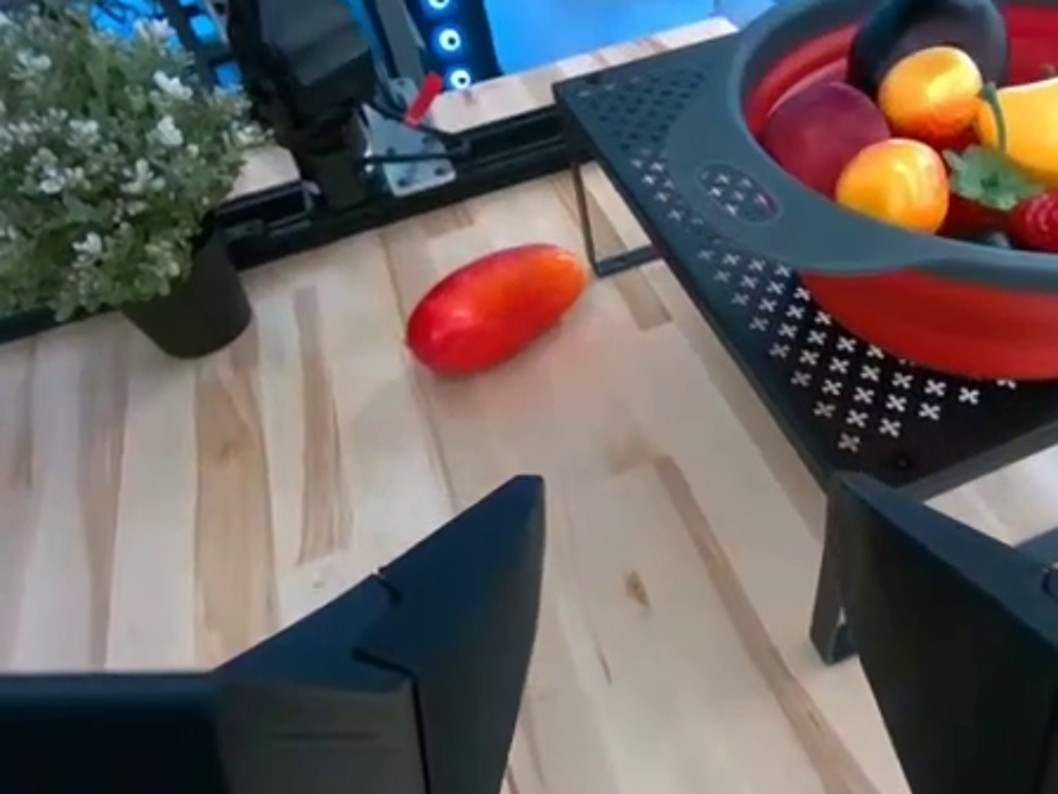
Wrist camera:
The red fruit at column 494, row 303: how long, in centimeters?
That's around 12.0cm.
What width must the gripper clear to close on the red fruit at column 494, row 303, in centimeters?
Probably around 6.2cm.
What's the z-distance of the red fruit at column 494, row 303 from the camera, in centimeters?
Roughly 46.2cm.
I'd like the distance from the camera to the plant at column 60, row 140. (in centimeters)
Roughly 37.6cm from the viewpoint.
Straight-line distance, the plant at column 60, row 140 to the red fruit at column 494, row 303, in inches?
It comes to 9.1in.
